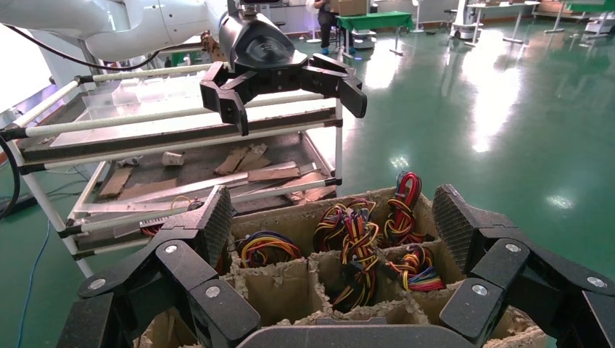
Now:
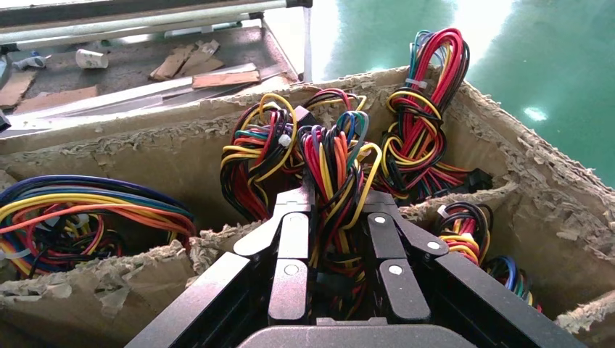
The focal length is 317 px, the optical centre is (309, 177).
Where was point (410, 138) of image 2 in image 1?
[398, 220]
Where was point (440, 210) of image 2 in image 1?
[407, 248]
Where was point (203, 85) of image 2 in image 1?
[256, 179]
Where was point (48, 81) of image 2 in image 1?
[141, 175]
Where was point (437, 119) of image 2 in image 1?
[409, 212]
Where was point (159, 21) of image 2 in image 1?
[238, 139]
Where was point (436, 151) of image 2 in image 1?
[411, 227]
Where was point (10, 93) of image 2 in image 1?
[114, 184]
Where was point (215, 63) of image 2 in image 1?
[264, 161]
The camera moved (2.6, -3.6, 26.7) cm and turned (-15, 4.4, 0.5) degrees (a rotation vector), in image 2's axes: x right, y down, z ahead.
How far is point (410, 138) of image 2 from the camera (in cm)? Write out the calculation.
Same point in image 1: (398, 220)
Lens distortion: small
Corrected for the turn = (398, 220) rotated by (15, -4.4, -0.5) degrees = (372, 136)
Parallax in x = 372 - 410 = -38 px
Pixels from centre = 372 - 309 = 63 px
Depth = (focal length × move right - pixels from centre × move ahead) / parallax = (317 × 2.6 - 63 × 26.7) / (-38) = (824.2 - 1682.1) / (-38) = -857.9 / (-38) = 22.6 cm
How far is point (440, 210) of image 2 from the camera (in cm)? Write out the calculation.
Same point in image 1: (407, 248)
Lens distortion: small
Corrected for the turn = (407, 248) rotated by (15, -4.4, -0.5) degrees = (379, 163)
Parallax in x = 379 - 440 = -61 px
Pixels from centre = 379 - 309 = 70 px
Depth = (focal length × move right - pixels from centre × move ahead) / parallax = (317 × 2.6 - 70 × 26.7) / (-61) = (824.2 - 1869) / (-61) = -1044.8 / (-61) = 17.1 cm
